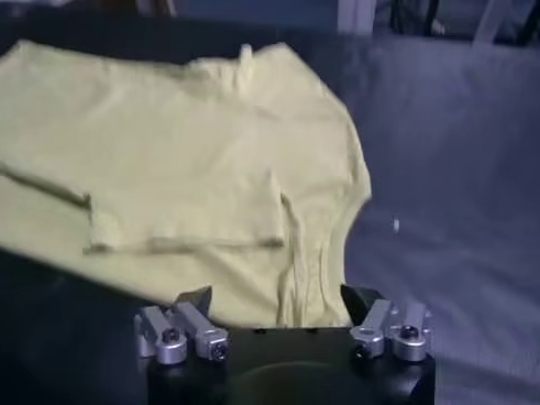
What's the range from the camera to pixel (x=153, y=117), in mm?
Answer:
483 millimeters.
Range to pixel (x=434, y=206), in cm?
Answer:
35.8 centimeters.
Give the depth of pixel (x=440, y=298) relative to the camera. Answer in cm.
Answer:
29.3 centimeters.
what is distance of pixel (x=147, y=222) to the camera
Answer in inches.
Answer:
13.9 inches.
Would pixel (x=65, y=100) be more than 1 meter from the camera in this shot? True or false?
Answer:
False.
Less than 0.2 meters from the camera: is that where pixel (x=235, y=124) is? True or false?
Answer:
False.
